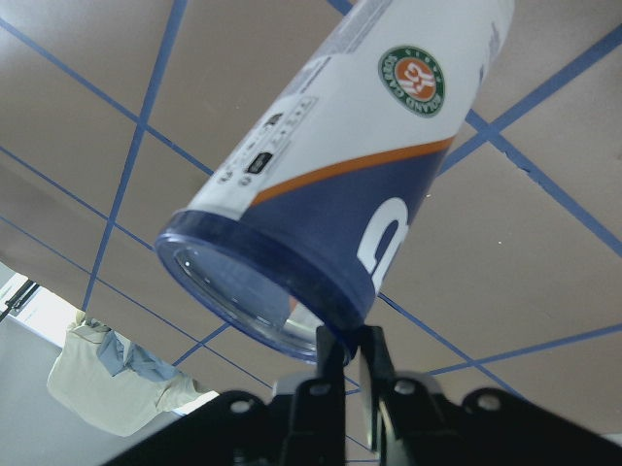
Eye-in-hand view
The surface at column 440, row 42 is less than 30 cm from camera, true?
Yes.
Looking at this photo, would you say the surface at column 265, row 72 is nearer to the camera than the tube near column 339, row 185?
No.
How far is the surface at column 89, row 353 from me, looking through this camera (centimeters)? Leave out the unit.
169.4
Please tell me the depth of the surface at column 574, row 103 as seen from the camera. (Unit: centimeters) Leave out the unit.
29.4
Determine whether the surface at column 137, row 49 is located at a distance greater than 18 cm from the camera.
Yes.
